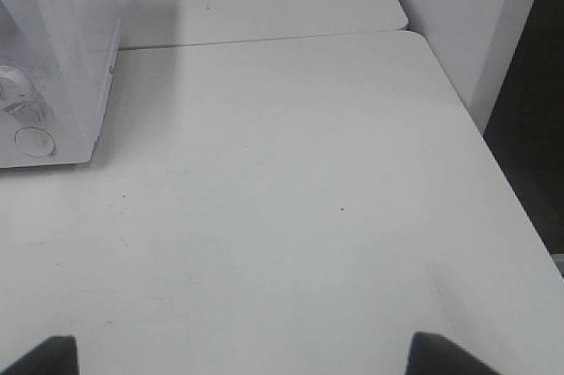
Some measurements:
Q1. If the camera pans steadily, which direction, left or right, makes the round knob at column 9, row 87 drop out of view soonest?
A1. right

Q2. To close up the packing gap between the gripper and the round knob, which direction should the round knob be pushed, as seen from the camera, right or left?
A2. right

